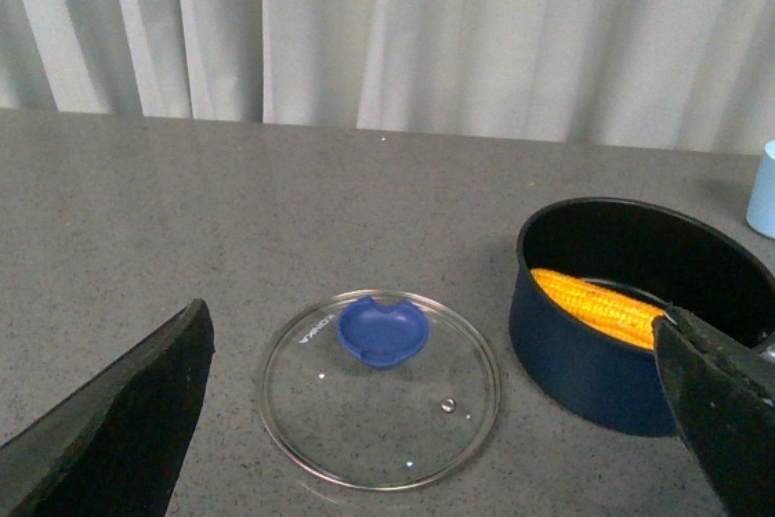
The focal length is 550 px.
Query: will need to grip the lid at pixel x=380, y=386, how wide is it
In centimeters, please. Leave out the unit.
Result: 16
